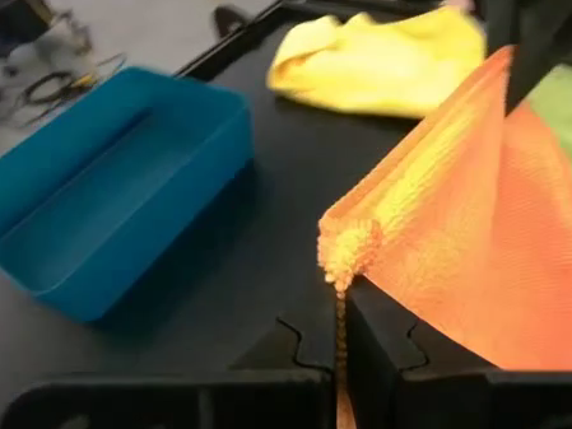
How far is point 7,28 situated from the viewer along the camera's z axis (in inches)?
97.07

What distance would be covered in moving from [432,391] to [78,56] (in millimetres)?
3111

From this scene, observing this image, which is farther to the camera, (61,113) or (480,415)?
(61,113)

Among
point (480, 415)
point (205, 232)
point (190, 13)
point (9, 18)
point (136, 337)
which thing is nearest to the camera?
point (480, 415)

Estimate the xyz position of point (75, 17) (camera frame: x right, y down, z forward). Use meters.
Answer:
(-1.487, -1.399, 2.956)

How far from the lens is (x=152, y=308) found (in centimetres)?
35.3

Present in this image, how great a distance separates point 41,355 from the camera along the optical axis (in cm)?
34.1

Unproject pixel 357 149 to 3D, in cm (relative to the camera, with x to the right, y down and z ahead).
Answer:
(7.6, -6.9, 43.8)

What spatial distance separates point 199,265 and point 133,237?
0.207 feet

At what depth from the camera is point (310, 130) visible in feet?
1.54

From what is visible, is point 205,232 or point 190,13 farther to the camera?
point 190,13

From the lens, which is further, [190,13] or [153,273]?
[190,13]

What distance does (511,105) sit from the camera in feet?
0.66

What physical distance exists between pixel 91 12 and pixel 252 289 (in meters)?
3.42

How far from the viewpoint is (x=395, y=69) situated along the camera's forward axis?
479 mm

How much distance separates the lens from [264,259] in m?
0.37

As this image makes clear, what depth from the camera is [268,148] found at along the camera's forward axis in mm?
462

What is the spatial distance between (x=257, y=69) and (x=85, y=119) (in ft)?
0.76

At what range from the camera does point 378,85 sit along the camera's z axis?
1.523ft

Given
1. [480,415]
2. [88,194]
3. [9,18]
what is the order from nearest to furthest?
[480,415]
[88,194]
[9,18]

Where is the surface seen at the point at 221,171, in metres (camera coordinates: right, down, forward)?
(-0.064, -0.043, 0.412)

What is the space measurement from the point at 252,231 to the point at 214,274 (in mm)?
55

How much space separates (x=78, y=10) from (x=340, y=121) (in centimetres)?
339.1
